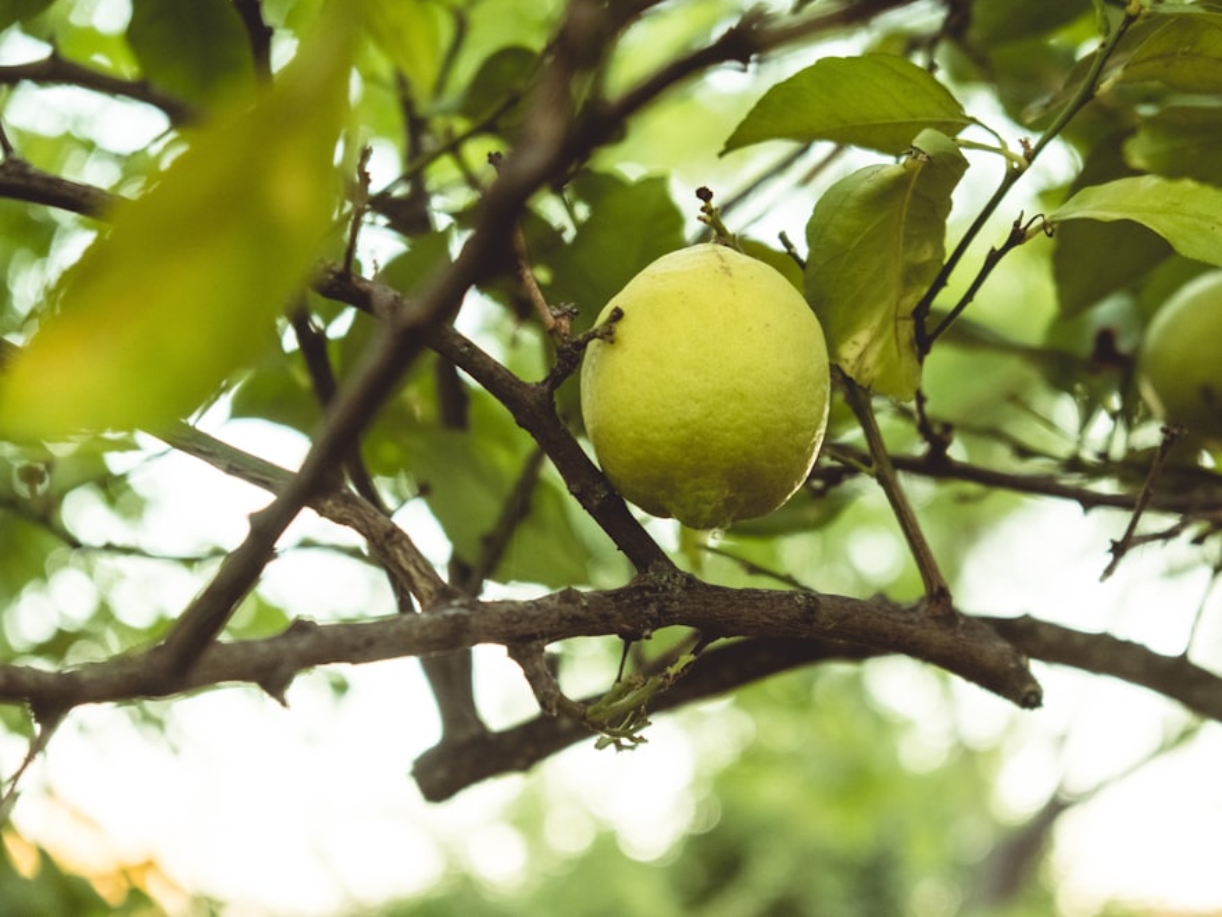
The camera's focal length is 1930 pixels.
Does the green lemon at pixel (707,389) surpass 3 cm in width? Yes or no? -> Yes
